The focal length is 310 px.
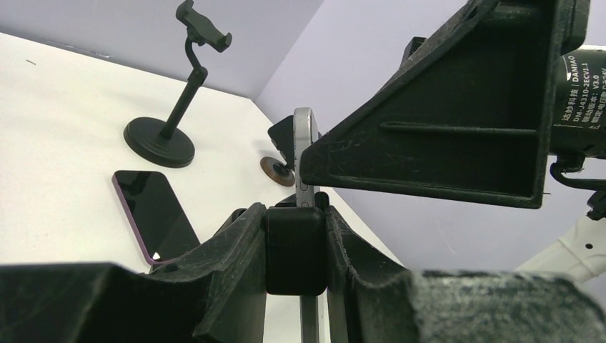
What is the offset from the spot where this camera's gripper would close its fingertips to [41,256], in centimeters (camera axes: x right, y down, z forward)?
(-23.8, 5.8, 13.0)

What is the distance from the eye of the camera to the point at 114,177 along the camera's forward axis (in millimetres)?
393

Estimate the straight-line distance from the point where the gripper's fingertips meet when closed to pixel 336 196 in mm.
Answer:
685

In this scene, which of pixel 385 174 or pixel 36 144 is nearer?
pixel 385 174

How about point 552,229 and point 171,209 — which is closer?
point 171,209

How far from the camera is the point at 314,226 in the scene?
0.360ft

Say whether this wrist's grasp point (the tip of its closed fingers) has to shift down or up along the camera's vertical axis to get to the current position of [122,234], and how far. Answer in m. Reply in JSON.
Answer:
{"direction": "down", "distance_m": 0.050}

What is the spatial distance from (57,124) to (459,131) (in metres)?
0.49

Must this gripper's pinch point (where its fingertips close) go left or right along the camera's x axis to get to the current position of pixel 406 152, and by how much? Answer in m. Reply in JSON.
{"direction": "right", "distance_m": 0.041}

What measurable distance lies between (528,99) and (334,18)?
881 mm

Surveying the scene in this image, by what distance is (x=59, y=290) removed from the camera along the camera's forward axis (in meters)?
0.03

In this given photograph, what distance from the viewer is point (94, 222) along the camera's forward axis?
0.34m

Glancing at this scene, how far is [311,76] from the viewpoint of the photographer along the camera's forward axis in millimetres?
918

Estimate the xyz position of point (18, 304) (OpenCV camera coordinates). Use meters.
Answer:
(-0.030, 0.014, 0.032)

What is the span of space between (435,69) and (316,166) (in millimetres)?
56

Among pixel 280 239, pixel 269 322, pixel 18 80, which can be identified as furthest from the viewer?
pixel 18 80

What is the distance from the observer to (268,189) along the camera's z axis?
24.67 inches

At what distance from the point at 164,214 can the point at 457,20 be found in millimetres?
388

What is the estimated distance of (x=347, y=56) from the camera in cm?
85.9

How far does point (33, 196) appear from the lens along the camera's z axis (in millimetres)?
316

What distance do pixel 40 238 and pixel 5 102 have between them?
8.47 inches

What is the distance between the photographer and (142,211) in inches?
15.02

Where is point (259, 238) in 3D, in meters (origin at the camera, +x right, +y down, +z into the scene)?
(-0.016, 0.021, 0.101)

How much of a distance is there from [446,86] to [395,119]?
0.071 ft

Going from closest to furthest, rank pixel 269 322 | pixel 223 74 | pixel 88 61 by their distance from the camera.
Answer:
pixel 269 322
pixel 88 61
pixel 223 74

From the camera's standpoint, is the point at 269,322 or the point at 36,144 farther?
the point at 36,144

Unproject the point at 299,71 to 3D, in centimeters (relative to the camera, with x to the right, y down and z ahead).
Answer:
(-2.3, -31.4, 93.7)
